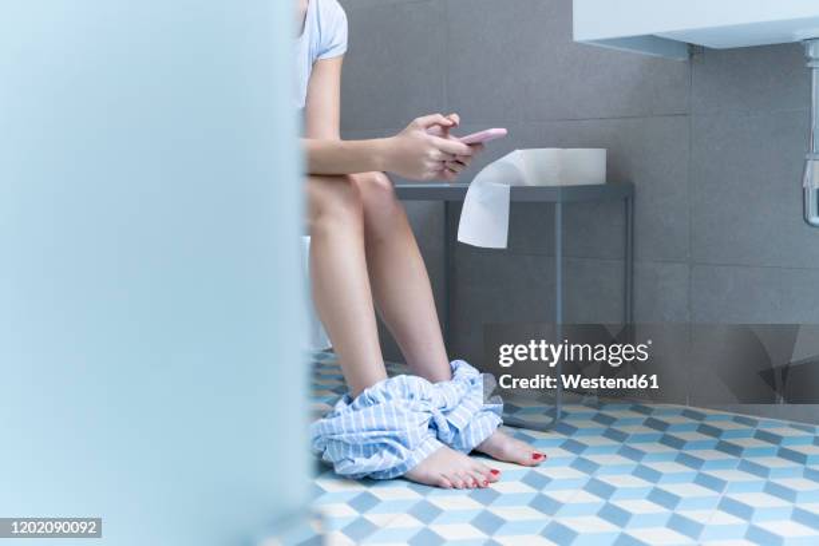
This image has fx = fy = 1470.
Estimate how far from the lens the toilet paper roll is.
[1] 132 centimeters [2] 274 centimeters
[2] 274 centimeters
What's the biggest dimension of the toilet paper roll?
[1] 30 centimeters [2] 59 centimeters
[1] 30 centimeters
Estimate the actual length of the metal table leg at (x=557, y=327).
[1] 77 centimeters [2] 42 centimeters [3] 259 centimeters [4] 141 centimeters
[2] 42 centimeters
